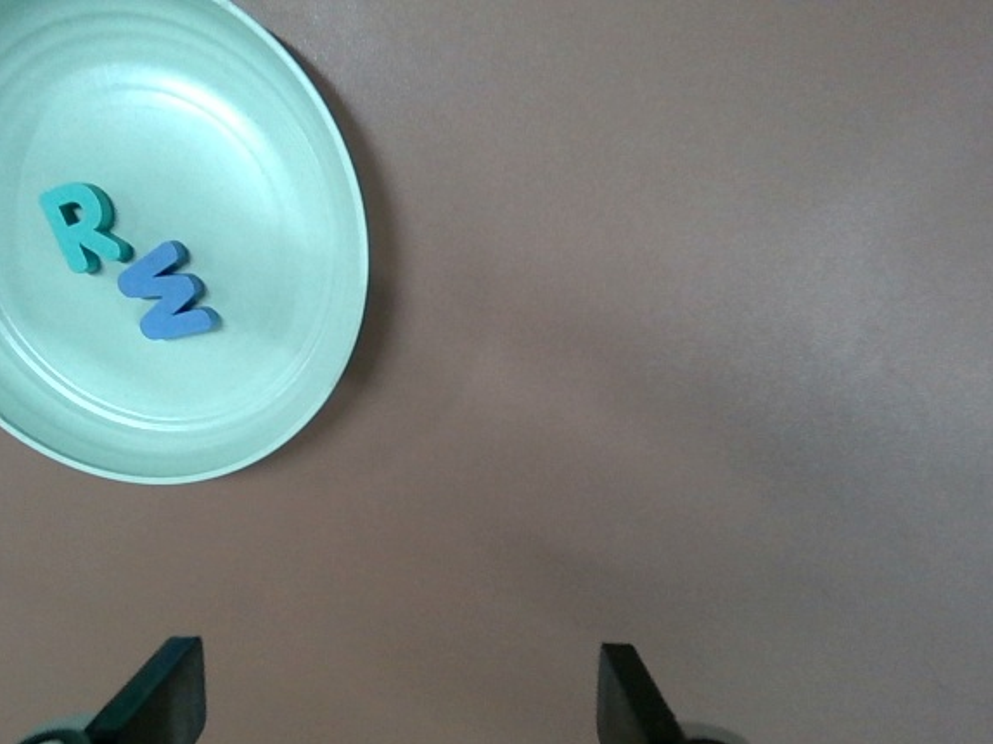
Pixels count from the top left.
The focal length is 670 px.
If this image were rotated 180 degrees, which side of the teal letter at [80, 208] would the gripper be on, right or left?
left

After spinning the image a full circle, would the teal letter lie left or right of centre?
left

